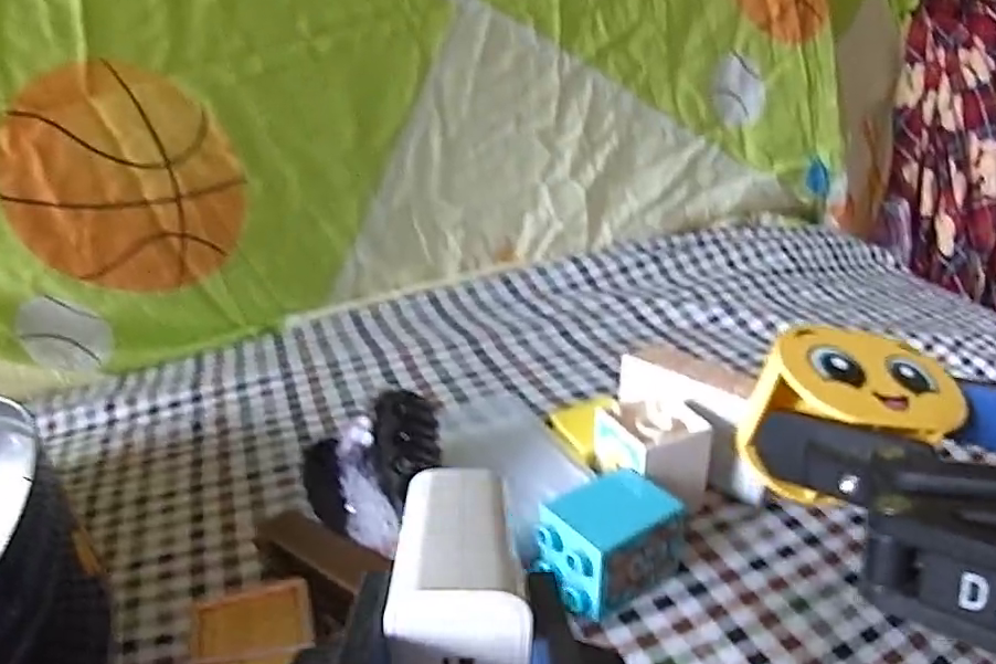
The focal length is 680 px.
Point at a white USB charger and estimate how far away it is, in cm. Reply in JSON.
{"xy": [456, 641], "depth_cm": 9.7}
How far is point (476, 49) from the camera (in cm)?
41.1
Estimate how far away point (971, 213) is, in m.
0.57
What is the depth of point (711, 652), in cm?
19.6
